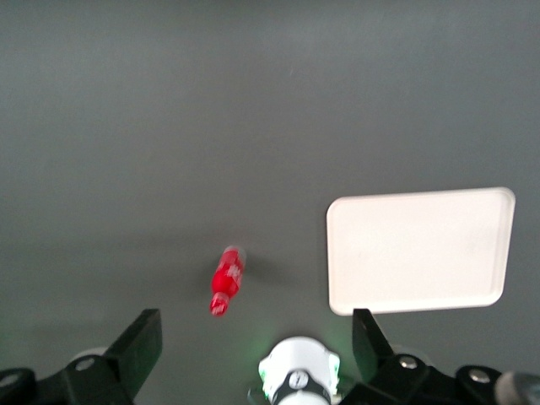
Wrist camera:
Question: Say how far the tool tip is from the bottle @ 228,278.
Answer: About 0.431 m straight-line.

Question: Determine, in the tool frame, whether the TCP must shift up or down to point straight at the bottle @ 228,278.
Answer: You'd move down.

